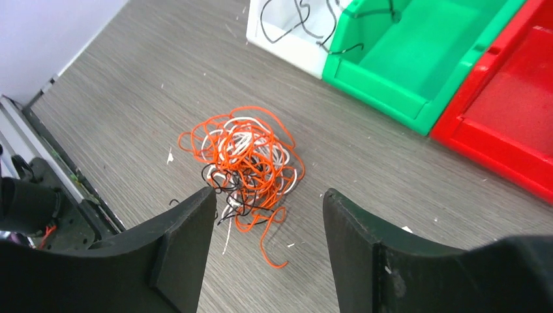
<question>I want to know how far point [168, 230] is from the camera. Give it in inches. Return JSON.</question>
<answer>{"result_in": 3.5}</answer>
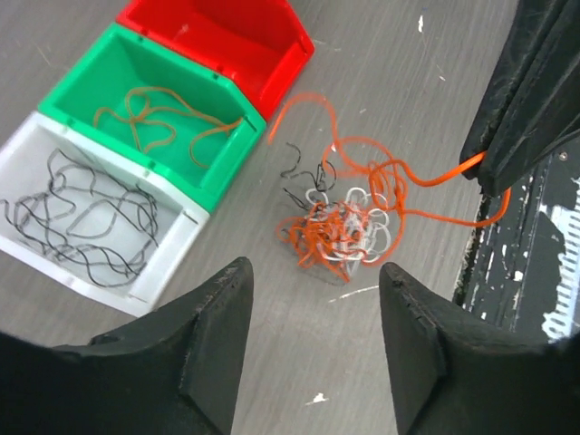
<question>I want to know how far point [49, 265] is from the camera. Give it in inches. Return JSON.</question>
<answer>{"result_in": 13.6}</answer>
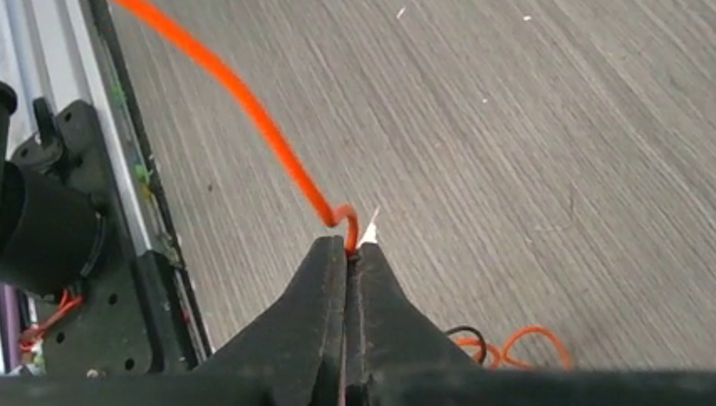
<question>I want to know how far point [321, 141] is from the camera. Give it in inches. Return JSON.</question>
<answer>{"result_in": 14.8}</answer>
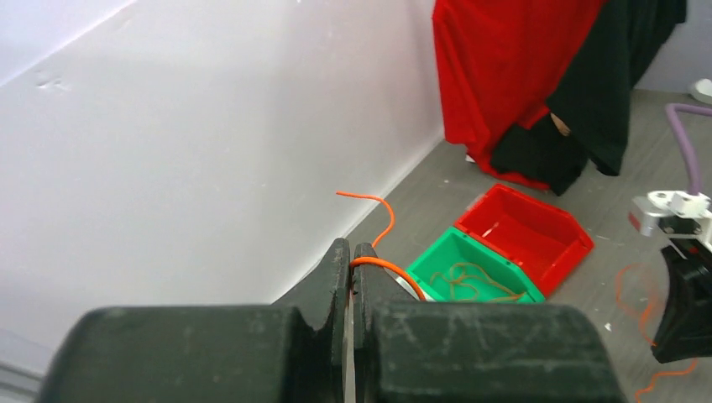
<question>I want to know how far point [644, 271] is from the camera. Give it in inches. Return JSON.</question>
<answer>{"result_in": 21.1}</answer>
